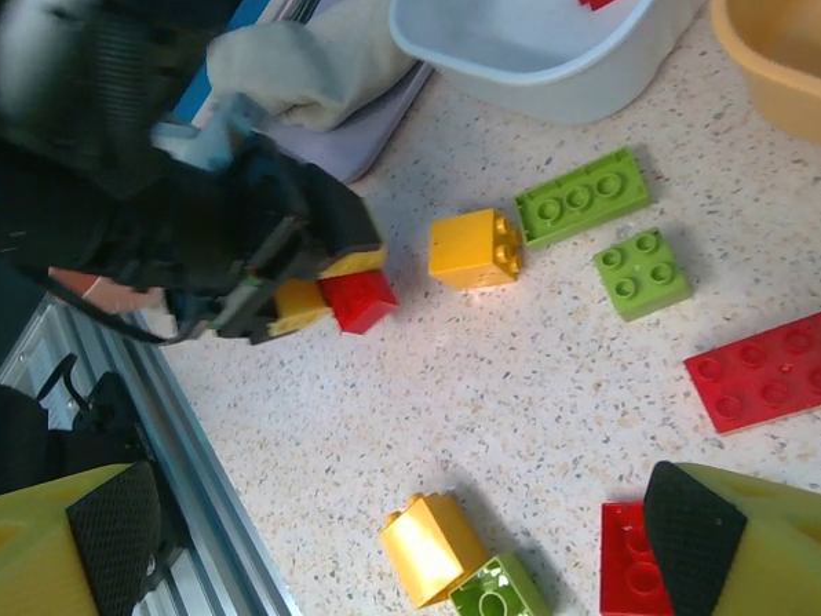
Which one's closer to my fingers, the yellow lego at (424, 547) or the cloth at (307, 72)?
yellow lego
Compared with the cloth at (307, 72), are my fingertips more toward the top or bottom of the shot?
bottom
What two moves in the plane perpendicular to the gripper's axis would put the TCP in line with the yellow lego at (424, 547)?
1.4 cm right / 14.6 cm down
